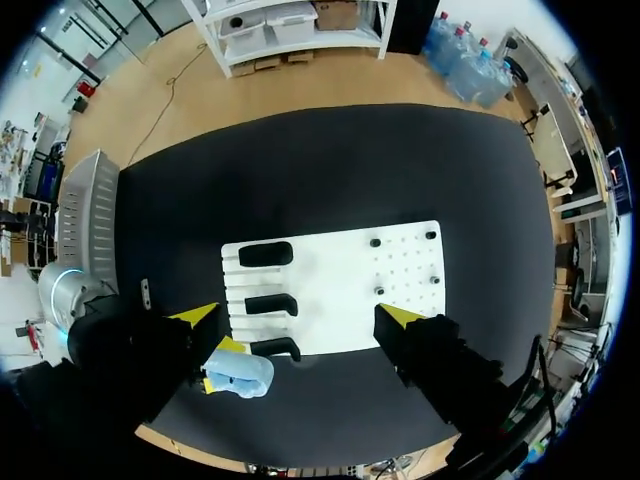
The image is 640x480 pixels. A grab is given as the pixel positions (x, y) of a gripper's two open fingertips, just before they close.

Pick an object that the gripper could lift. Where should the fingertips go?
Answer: [[267, 235], [271, 274]]

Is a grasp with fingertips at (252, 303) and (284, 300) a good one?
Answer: No

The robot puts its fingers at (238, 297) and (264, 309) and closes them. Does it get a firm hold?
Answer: No

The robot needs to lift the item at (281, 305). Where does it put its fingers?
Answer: [[272, 285], [276, 318]]

